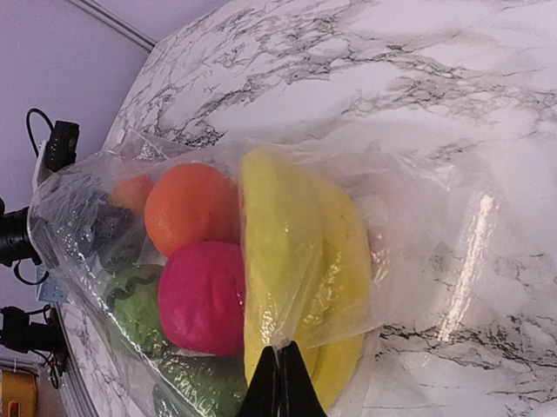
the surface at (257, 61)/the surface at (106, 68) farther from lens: The surface at (106, 68)
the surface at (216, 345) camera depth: 5.4 inches
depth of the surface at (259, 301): 4.3 inches
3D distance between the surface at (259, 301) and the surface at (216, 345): 2.0 inches
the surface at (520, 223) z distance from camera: 4.5 inches
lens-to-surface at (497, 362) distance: 4.0 inches
